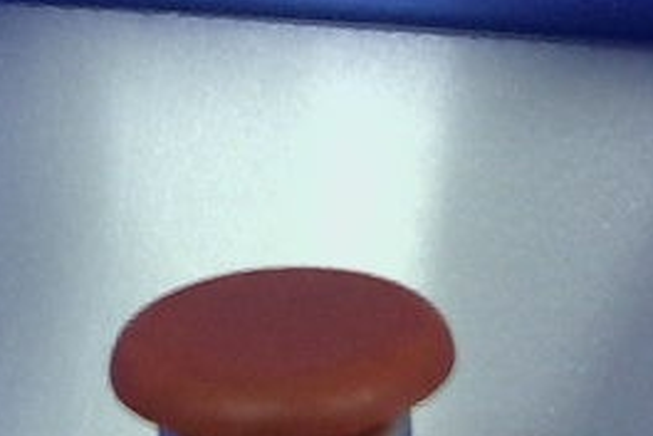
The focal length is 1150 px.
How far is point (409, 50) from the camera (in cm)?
21.6
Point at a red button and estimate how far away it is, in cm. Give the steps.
Position in the image: (280, 362)
Edge pixels: (112, 379), (454, 347)
Span in pixels = √((454 − 112)² + (379 − 347)²) = 343 px
True span ≈ 4.0 cm
Distance = focal length × true span ÷ span in pixels = 1150 × 4.0 ÷ 343 = 13.4 cm
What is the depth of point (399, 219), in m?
0.221
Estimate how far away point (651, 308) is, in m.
0.225
